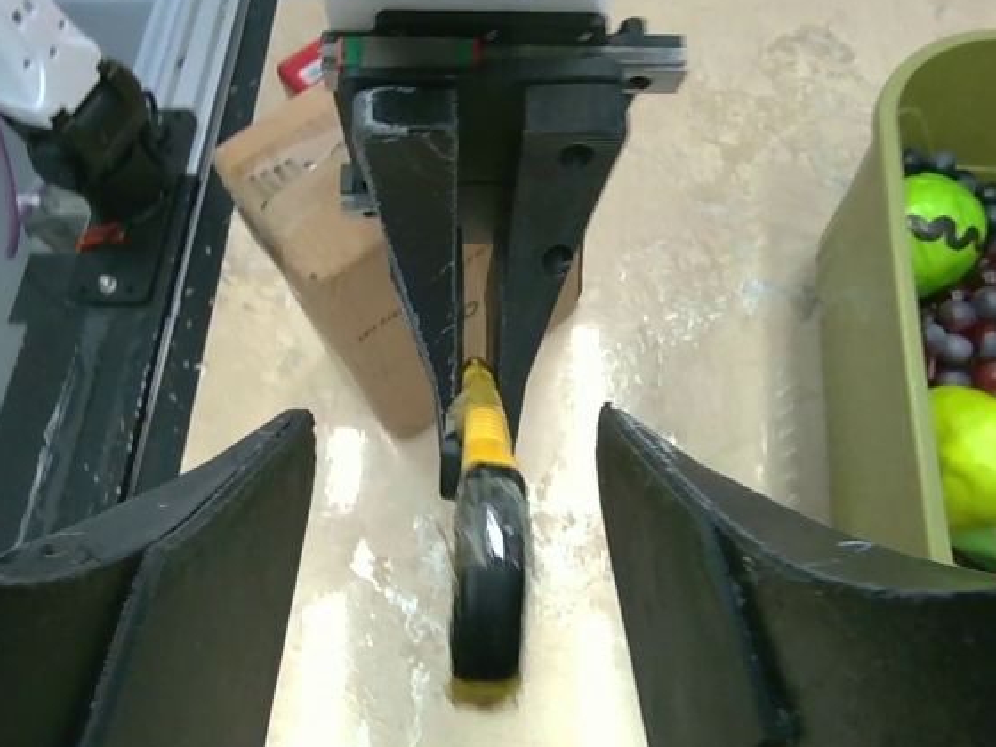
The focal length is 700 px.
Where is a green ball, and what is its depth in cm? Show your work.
Pixel: (945, 214)
Endpoints: (941, 174), (954, 283)
Apparent size = sqrt((954 - 941)**2 + (283 - 174)**2) = 110 px
Actual size ~ 6.8 cm
Distance from the camera = focal length * actual size / apparent size = 700 * 6.8 / 110 = 43.3 cm
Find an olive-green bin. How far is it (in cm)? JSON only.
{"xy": [948, 98], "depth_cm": 42.6}
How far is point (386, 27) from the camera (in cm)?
14.8
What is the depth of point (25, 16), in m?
0.415
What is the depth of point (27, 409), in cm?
52.7
